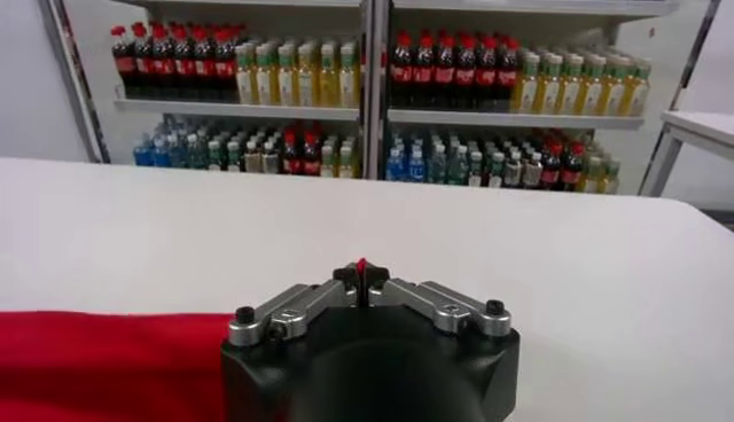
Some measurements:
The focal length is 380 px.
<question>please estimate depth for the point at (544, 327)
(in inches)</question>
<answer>12.7</answer>
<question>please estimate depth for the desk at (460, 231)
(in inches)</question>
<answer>18.1</answer>
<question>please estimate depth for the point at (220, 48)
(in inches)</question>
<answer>51.0</answer>
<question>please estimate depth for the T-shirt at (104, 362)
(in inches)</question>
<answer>10.5</answer>
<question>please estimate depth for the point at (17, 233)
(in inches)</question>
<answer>16.8</answer>
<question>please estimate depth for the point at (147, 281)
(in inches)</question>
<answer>14.2</answer>
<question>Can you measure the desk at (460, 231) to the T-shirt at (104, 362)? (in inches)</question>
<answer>14.3</answer>
